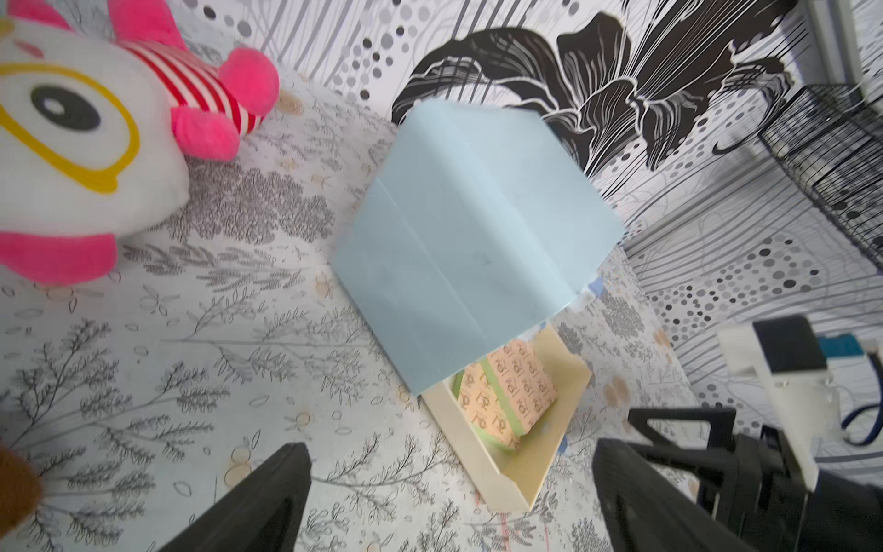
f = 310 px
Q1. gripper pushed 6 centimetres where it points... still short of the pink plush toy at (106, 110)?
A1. Yep

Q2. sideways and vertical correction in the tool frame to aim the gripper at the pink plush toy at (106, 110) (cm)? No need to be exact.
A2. left by 18, then up by 9

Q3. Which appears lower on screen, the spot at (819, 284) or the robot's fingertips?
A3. The robot's fingertips

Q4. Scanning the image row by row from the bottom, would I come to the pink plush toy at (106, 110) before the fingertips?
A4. Nope

